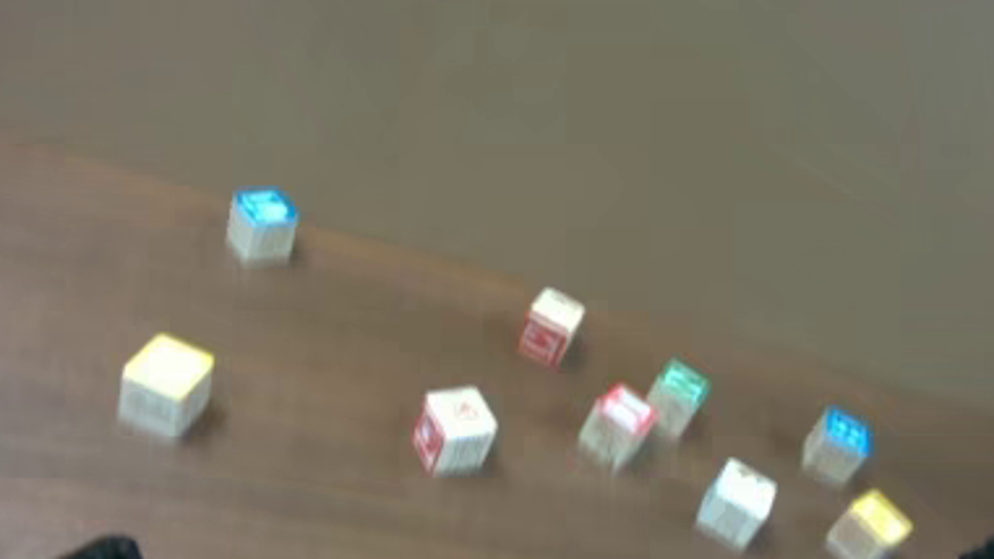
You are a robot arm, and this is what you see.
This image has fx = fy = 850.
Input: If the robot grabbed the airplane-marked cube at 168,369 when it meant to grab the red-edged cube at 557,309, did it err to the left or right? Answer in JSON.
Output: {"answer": "left"}
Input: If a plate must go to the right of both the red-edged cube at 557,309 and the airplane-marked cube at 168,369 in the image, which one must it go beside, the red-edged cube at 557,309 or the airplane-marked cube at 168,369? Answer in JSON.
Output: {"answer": "the red-edged cube"}
